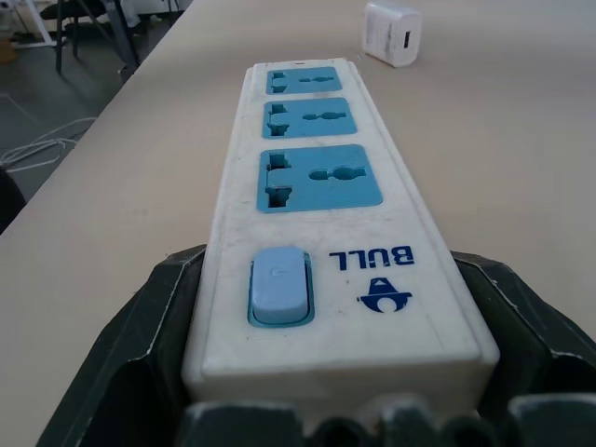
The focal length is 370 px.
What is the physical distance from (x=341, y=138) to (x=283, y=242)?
0.054m

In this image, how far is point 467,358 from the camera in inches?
2.42

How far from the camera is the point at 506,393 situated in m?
0.063

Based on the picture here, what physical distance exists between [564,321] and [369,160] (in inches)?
2.53

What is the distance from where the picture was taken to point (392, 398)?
0.212ft

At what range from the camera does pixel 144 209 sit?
176mm

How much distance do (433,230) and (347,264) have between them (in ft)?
0.075

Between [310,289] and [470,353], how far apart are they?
3.0 centimetres

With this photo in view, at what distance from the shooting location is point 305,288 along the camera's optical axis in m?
0.069

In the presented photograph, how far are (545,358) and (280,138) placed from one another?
9.4cm

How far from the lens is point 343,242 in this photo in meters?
0.081

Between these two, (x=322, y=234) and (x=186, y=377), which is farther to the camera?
(x=322, y=234)

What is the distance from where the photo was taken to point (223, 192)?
0.336 feet

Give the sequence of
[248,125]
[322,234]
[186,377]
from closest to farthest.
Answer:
[186,377] → [322,234] → [248,125]

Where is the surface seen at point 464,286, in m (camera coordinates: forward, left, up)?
(0.071, -0.033, -0.012)

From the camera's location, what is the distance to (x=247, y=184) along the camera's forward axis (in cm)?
10.3

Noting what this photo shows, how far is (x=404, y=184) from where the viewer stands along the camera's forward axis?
0.099 m

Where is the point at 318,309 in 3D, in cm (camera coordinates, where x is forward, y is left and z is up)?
(6.9, -0.4, -1.6)

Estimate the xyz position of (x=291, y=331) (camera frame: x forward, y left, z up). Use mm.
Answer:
(66, 0, -19)

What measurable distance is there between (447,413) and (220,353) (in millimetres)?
43

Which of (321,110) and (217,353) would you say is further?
(321,110)

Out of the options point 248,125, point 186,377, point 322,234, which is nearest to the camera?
point 186,377

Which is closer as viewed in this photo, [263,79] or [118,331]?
[118,331]
